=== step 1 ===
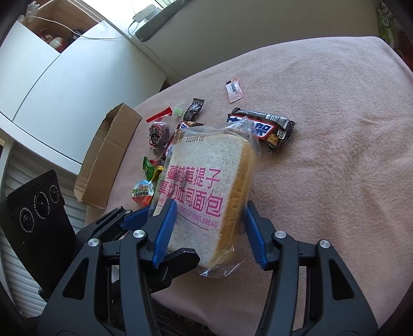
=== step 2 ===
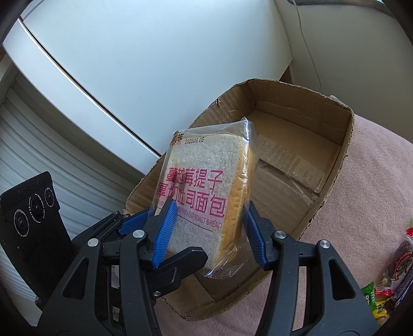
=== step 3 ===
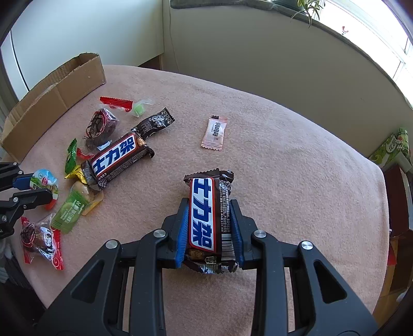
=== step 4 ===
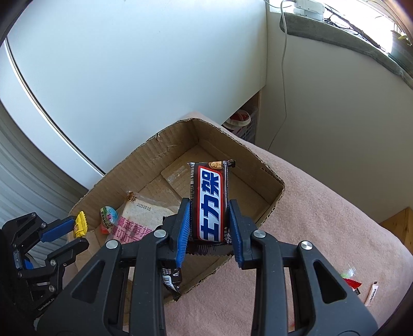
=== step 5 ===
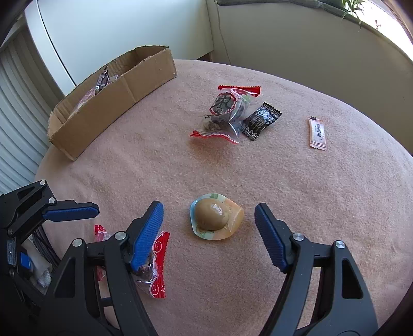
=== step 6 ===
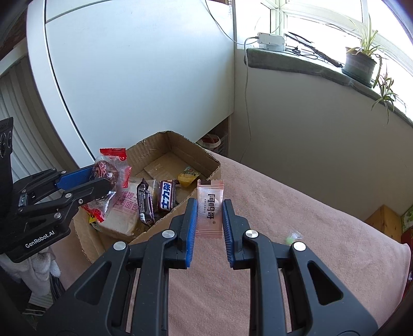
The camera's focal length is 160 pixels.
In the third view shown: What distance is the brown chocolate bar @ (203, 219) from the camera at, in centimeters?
9.9cm
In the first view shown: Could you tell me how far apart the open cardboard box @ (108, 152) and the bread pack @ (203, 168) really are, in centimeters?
25.4cm
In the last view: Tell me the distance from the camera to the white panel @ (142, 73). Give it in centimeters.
30.2cm
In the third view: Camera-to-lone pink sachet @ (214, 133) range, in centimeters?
17.2cm
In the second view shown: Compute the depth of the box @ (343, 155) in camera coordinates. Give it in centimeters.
12.9cm
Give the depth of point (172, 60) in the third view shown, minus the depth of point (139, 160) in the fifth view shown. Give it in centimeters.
46.3cm
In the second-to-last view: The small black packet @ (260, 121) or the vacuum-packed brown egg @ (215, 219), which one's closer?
The vacuum-packed brown egg
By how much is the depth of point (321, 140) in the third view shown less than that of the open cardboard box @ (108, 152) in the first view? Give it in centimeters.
8.7cm
